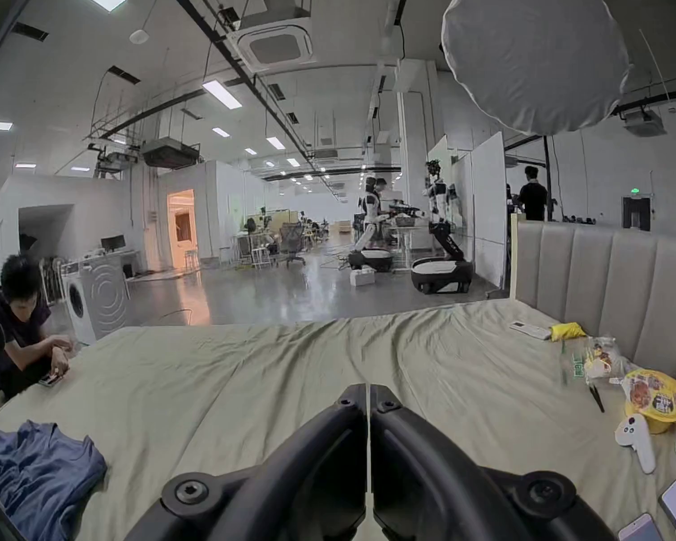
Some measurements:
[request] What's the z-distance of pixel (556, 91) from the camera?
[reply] Approximately 60.8 centimetres
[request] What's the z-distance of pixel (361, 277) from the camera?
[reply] Approximately 341.8 centimetres
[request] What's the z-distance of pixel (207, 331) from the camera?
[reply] Approximately 95.0 centimetres
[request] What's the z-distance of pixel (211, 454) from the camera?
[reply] Approximately 34.9 centimetres
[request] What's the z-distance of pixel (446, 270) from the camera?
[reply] Approximately 259.5 centimetres
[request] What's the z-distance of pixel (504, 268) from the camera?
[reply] Approximately 229.9 centimetres
